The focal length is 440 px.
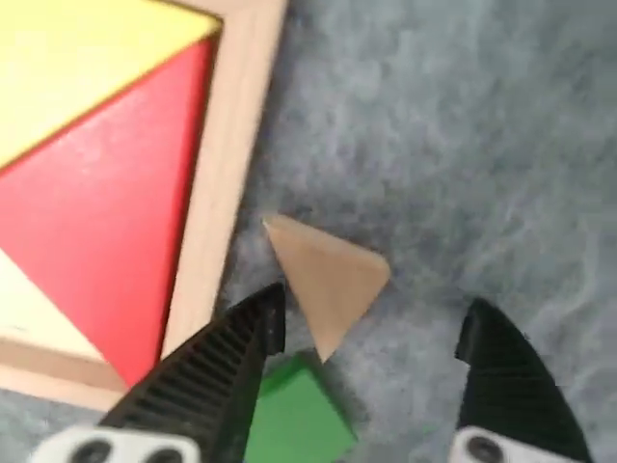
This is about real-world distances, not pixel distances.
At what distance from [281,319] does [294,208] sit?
29mm

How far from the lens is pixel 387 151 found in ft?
0.33

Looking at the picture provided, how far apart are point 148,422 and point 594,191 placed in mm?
107

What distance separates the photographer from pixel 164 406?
84mm

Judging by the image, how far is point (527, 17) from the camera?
8.7cm

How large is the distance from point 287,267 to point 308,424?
0.05m

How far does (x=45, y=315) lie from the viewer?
4.84 inches

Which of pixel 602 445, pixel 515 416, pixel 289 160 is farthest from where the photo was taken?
pixel 602 445

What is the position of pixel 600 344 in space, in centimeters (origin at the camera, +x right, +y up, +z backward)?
(8.1, -3.2, -12.0)

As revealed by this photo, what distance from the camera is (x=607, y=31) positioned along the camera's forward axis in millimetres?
87

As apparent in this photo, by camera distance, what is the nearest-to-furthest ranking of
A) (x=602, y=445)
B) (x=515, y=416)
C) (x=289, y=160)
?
(x=515, y=416) < (x=289, y=160) < (x=602, y=445)

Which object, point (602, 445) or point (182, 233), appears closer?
point (182, 233)

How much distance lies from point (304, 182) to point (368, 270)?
2.6 cm

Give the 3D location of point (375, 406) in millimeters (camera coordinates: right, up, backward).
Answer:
(22, -56, -135)

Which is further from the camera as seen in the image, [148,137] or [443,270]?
[443,270]

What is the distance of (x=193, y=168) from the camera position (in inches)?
3.82

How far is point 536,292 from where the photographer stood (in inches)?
4.49

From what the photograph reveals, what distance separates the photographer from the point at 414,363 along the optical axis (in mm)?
127

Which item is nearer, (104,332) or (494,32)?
(494,32)

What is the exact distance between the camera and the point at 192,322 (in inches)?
4.43

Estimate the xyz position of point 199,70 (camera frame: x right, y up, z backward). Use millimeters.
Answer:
(-20, 30, -85)

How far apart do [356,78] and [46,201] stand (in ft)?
0.24

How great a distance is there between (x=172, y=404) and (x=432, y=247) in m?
0.07
